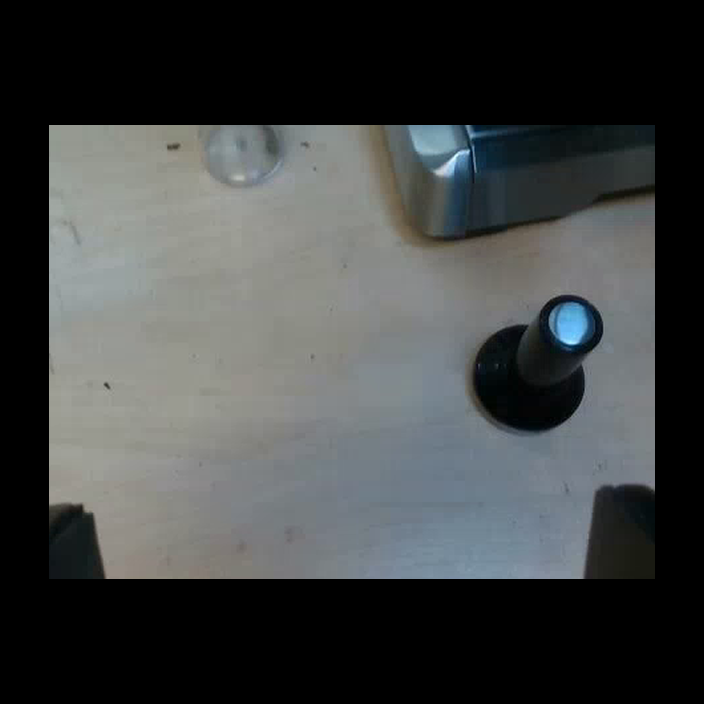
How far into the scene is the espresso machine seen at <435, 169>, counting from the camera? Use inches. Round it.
14 inches.
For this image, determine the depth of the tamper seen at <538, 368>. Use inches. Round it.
13 inches.
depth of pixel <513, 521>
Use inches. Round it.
14 inches.
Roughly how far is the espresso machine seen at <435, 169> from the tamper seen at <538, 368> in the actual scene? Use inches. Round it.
4 inches.
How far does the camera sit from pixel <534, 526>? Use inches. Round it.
14 inches.
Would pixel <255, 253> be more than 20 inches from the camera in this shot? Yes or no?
No.
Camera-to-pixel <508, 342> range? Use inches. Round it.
14 inches.
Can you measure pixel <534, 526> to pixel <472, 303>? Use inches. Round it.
4 inches.
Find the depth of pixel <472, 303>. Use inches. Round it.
15 inches.
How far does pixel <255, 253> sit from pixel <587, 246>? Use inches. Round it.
6 inches.
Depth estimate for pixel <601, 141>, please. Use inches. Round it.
14 inches.
